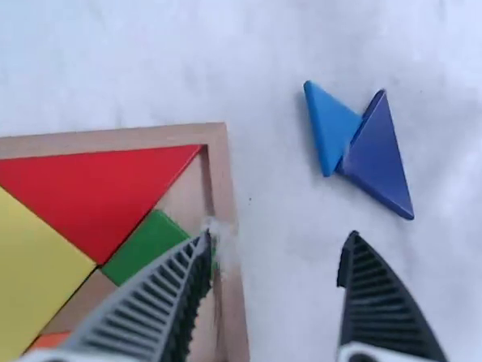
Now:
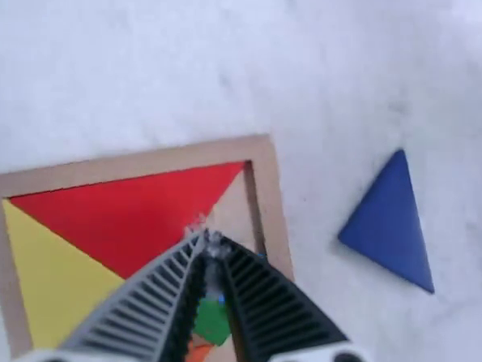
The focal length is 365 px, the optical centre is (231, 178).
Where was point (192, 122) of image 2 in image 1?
[156, 111]
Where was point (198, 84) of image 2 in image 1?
[163, 78]
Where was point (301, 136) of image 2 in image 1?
[252, 129]
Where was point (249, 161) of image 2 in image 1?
[206, 146]
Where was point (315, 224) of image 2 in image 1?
[262, 208]
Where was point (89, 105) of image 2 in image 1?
[62, 88]
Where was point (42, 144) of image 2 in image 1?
[14, 120]
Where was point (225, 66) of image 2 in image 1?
[188, 65]
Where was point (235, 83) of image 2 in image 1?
[196, 80]
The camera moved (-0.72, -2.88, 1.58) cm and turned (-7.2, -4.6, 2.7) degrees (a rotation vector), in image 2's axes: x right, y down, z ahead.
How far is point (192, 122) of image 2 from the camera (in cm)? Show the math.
In image 1: (156, 111)
Lens distortion: small
Without the rotation = (156, 111) rotated by (7.2, 4.6, -2.7) degrees = (180, 67)
Disparity in y = 67 - 122 = -55 px
Pixels from centre = 67 - 178 = -111 px
Depth = (focal length * move down - pixels from centre * move ahead) / disparity = (365 * (-2.88) - (-111) * 1.58) / (-55) = (-1051.2 - (-175.38)) / (-55) = -875.82 / (-55) = 15.9 cm
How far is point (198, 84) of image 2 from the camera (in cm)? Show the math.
In image 1: (163, 78)
Lens distortion: small
Without the rotation = (163, 78) rotated by (7.2, 4.6, -2.7) degrees = (185, 31)
Disparity in y = 31 - 84 = -53 px
Pixels from centre = 31 - 178 = -147 px
Depth = (focal length * move down - pixels from centre * move ahead) / disparity = (365 * (-2.88) - (-147) * 1.58) / (-53) = (-1051.2 - (-232.26)) / (-53) = -818.94 / (-53) = 15.5 cm
